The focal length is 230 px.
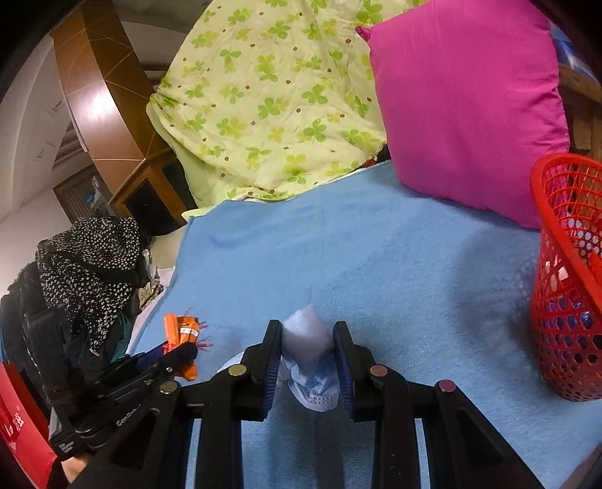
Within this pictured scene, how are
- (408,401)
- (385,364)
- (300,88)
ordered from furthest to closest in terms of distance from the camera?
(300,88) → (385,364) → (408,401)

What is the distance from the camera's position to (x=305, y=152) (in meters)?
0.79

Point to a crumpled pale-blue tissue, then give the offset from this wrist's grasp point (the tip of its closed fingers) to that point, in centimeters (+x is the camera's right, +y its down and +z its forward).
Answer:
(307,354), offset (0.0, 0.7, -2.0)

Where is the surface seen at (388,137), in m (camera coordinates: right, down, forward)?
(0.164, -0.250, 0.381)

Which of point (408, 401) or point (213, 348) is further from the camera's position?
point (213, 348)

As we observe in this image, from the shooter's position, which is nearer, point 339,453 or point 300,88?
point 339,453

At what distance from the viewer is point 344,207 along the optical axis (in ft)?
1.57

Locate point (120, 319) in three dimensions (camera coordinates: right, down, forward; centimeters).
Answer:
(-56.0, 16.3, 52.5)

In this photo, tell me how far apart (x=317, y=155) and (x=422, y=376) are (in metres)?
0.78

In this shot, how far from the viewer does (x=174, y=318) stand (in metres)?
0.20

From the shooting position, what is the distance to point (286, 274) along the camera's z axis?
39.0cm

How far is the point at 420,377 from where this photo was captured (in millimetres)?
174

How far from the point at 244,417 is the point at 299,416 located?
0.16 m

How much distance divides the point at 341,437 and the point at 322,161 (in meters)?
0.80

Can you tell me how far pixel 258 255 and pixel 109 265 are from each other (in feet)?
2.12

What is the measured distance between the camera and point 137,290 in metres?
0.67

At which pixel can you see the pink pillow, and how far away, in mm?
(463,113), 188 mm

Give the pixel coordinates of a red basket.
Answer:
(564,286)

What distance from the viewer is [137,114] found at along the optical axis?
73.3cm

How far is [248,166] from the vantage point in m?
0.82
